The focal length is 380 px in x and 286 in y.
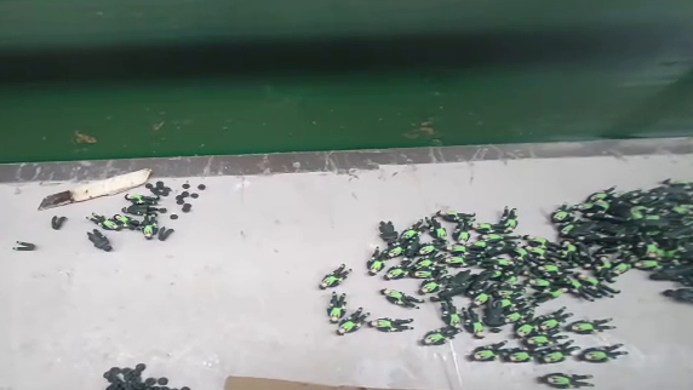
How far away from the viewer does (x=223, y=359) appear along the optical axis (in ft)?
0.757

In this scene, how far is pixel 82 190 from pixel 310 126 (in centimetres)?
24.6

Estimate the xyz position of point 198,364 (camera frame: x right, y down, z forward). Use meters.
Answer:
(-0.099, 0.155, 0.223)

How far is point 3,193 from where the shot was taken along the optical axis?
0.923ft

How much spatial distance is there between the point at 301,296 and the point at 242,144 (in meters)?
0.216

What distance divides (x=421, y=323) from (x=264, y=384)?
0.131 metres

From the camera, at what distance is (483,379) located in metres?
0.270

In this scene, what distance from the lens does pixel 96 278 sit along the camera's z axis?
0.818 feet

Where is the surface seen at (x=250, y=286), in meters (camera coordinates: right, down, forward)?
(-0.072, 0.092, 0.277)

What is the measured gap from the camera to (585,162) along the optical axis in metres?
0.455

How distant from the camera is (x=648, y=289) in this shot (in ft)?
1.183

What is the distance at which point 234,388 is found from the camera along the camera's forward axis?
216 millimetres

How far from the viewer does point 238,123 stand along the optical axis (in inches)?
16.18

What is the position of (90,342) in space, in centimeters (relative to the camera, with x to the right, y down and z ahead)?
(-18.2, 13.6, 21.4)

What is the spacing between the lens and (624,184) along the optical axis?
0.442 meters
